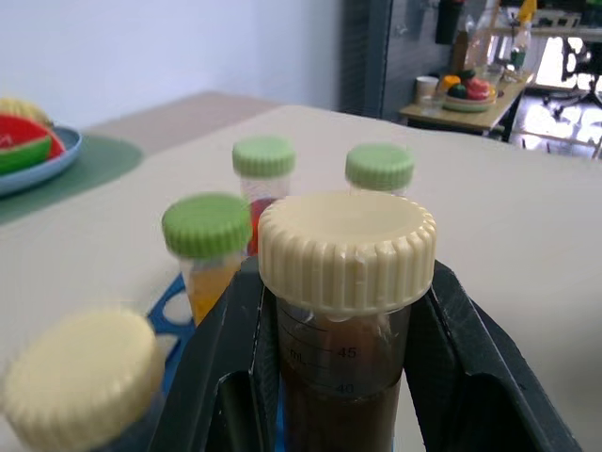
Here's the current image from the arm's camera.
Making a collage where they overlap and the real depth order is kept, which of the green cap at column 208, row 225 or the cream cap at column 343, row 253 goes behind? Answer in JSON.
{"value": "the green cap"}
From the camera's view, a person staring at the green cap at column 208, row 225 hears 'look at the cream cap at column 343, row 253'. Which way do they turn, left or right? Answer in JSON.
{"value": "right"}
After turning this image a quarter turn counterclockwise, is the green cap at column 208, row 225 below or above the cream cap at column 343, row 253? Answer in JSON.
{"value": "below"}
